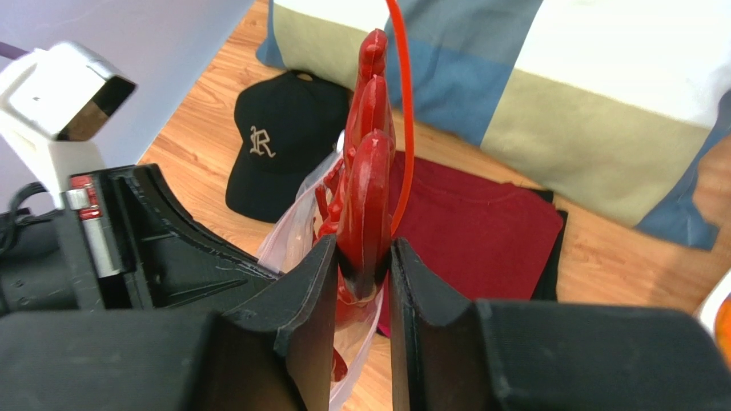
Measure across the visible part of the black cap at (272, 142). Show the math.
Actual size ≈ 13.3 cm
Edges: (236, 127), (319, 162)
Size in pixels = √((319 − 236)² + (162 − 127)²) = 90 px
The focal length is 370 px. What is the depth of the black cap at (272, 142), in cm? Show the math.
Depth = focal length × actual size / size in pixels = 370 × 13.3 / 90 = 54.7 cm
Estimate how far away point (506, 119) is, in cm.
42.0
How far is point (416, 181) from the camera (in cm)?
48.4
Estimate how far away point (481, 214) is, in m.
0.443
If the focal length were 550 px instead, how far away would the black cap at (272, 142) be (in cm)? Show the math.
Depth = focal length × actual size / size in pixels = 550 × 13.3 / 90 = 81.3 cm
